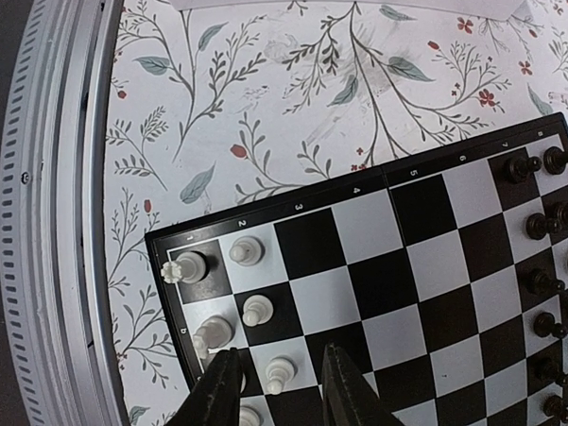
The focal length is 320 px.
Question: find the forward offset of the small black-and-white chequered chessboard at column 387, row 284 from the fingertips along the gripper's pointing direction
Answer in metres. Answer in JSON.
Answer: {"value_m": 0.061}

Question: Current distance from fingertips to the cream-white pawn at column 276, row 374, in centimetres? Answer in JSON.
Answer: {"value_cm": 7.5}

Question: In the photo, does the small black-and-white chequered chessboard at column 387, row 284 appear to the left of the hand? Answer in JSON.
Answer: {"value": false}

